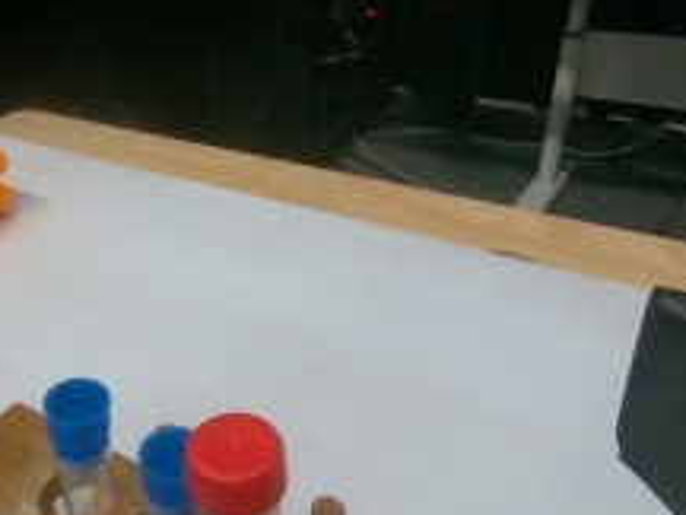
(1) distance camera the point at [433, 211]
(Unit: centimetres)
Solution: 53.0 cm
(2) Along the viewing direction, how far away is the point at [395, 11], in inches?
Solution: 84.5 in
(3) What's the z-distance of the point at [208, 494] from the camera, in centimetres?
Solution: 13.4 cm
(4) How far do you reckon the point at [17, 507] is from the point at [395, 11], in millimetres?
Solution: 2142 mm
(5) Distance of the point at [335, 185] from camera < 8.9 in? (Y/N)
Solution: N
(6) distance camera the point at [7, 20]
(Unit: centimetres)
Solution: 138.8 cm
